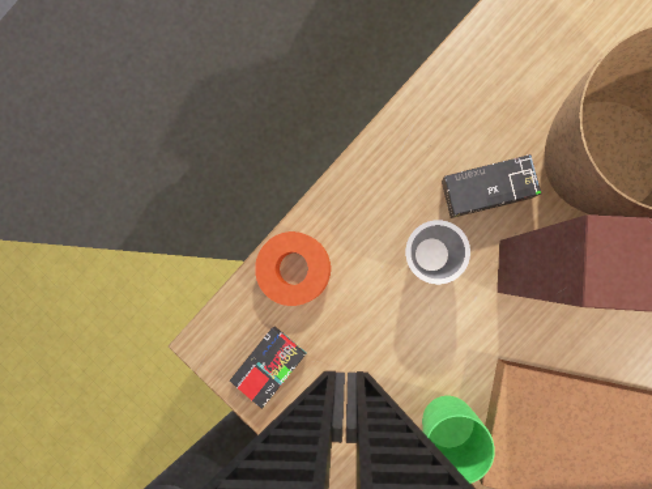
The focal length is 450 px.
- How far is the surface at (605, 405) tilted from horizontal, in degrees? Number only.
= 0
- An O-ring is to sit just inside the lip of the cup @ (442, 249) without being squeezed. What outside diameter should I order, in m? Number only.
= 0.05
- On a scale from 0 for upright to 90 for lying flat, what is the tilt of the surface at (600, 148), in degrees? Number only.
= 90
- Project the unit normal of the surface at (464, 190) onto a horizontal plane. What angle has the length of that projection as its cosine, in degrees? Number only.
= 90
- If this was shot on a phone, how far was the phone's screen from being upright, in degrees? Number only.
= 81
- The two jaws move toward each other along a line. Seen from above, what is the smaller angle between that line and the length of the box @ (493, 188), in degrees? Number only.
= 15
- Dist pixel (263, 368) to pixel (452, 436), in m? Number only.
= 0.19
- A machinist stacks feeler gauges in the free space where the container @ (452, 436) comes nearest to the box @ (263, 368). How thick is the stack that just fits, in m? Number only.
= 0.13
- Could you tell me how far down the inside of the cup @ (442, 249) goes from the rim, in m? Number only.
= 0.05
